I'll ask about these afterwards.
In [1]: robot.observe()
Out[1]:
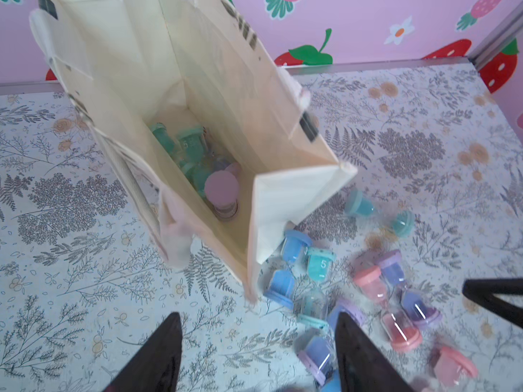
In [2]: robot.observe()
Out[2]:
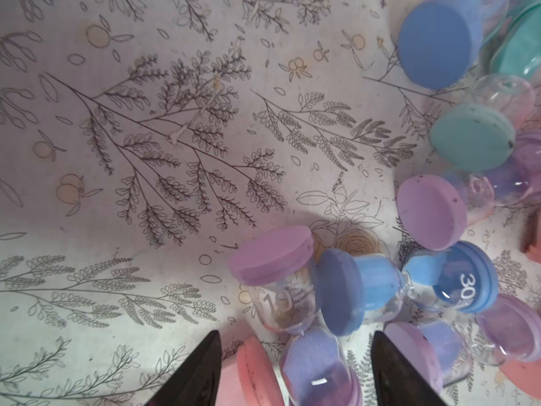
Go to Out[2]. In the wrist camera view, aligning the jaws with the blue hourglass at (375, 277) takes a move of 1.6 in right and 0.2 in up.
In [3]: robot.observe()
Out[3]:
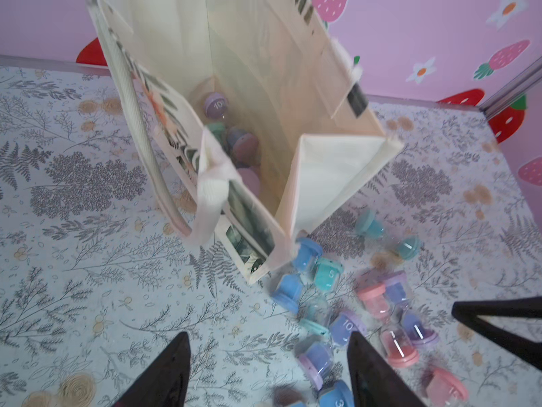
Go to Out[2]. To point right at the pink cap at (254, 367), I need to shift 0.9 in left and 1.3 in down.
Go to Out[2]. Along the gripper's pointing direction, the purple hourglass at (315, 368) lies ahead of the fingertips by 0.3 in.
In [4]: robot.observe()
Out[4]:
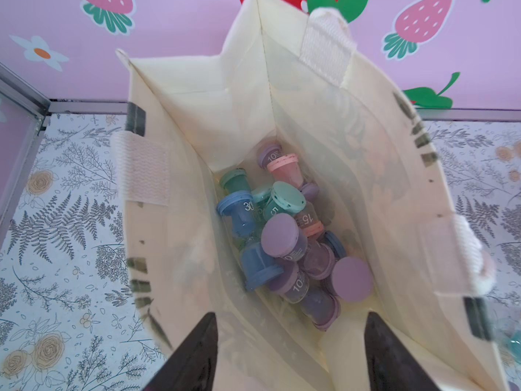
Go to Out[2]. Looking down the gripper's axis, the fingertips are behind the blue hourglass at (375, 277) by 1.2 in.
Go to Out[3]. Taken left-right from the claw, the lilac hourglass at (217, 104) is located 3.4 in left.
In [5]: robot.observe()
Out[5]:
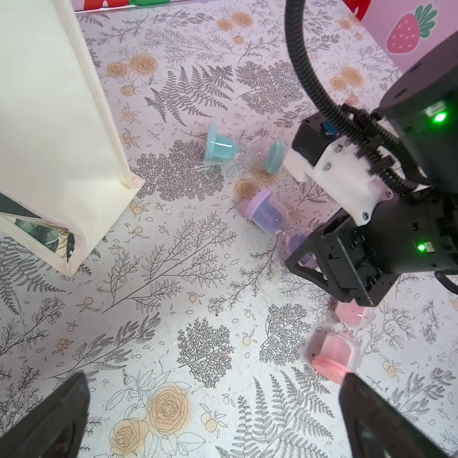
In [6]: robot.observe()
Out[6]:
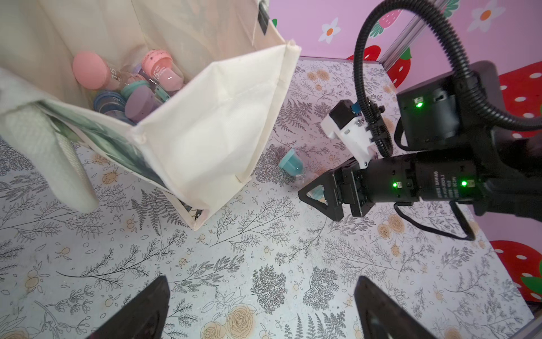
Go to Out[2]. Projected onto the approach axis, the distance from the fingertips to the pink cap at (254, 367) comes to 0.3 in.
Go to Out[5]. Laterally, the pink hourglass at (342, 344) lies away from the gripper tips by 5.1 in right.
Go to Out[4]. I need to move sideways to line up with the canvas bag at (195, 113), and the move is 3.3 in left.
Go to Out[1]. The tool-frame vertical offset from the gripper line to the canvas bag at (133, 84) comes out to 2.2 in up.
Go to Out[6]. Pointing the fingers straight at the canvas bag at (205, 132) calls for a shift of 1.7 in left and 2.0 in up.
